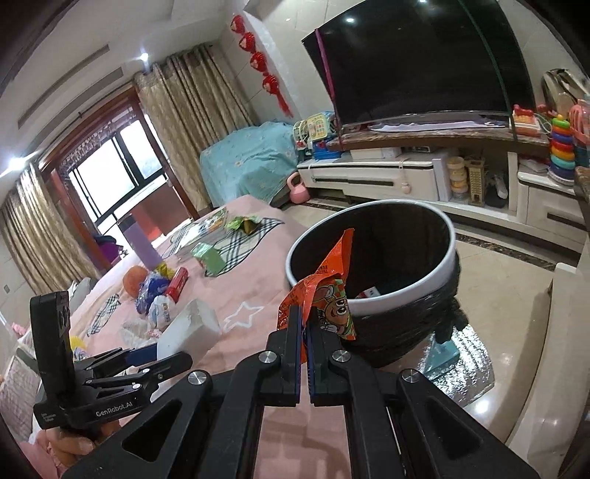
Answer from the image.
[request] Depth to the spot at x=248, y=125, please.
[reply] Looking through the camera, the spot at x=248, y=125 is about 2402 mm away.
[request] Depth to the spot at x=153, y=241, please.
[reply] Looking through the camera, the spot at x=153, y=241 is about 3347 mm away.
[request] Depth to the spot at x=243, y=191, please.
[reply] Looking through the camera, the spot at x=243, y=191 is about 1678 mm away.
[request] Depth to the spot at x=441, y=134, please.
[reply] Looking through the camera, the spot at x=441, y=134 is about 712 mm away.
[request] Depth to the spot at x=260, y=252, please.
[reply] Looking through the camera, the spot at x=260, y=252 is about 400 mm away.
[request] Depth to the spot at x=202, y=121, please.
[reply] Looking through the camera, the spot at x=202, y=121 is about 2087 mm away.
